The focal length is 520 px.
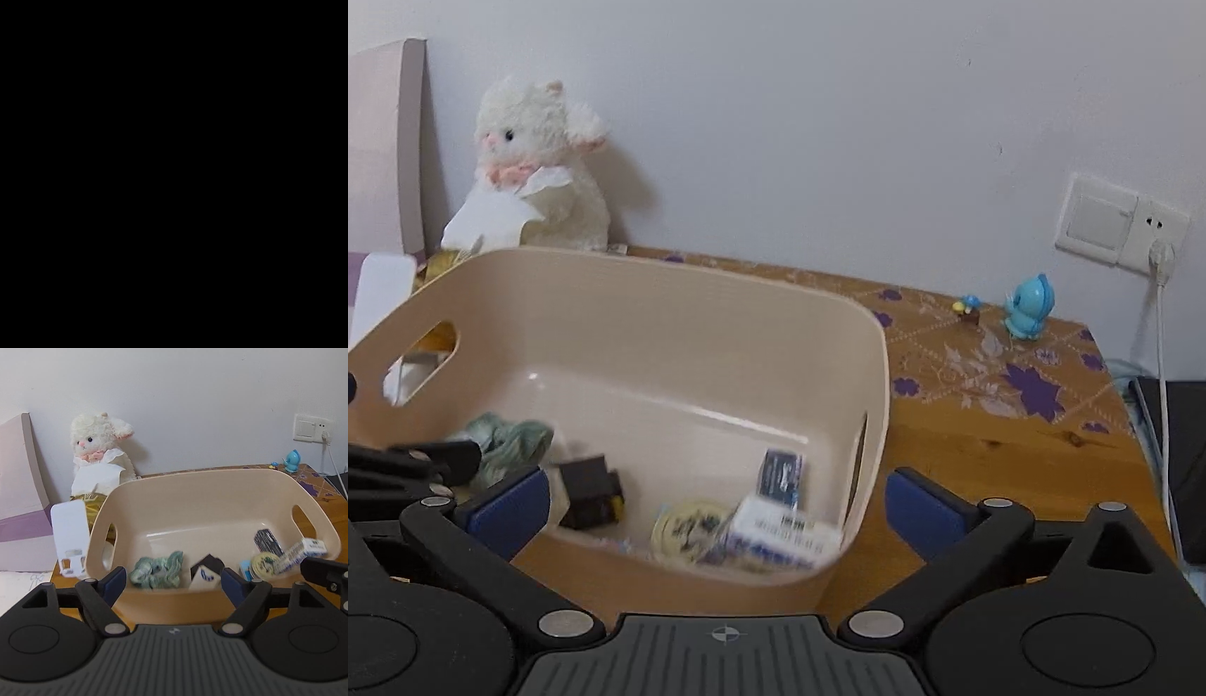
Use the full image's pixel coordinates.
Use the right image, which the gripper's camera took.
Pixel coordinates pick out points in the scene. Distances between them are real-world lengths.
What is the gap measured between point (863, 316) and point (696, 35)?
14.37 inches

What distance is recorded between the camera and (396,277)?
12.63 inches

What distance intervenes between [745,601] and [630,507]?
0.17 meters

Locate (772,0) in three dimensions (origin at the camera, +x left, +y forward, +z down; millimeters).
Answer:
(-4, 437, -342)

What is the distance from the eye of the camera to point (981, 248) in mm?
552

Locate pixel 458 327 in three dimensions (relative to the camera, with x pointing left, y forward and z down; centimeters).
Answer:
(23.3, 33.6, -1.6)

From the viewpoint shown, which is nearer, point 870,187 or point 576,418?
point 576,418

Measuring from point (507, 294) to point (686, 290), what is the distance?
14.5cm

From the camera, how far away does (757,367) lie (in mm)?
363

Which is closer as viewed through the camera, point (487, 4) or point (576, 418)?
point (576, 418)

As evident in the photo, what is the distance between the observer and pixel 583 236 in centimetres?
52.4

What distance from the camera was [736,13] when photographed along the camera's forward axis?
1.479 ft

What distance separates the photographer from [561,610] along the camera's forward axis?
0.06 metres

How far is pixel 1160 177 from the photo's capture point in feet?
1.49

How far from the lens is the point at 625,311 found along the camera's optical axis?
14.20 inches

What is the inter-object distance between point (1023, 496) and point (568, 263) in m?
0.38

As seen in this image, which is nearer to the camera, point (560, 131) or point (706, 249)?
point (560, 131)
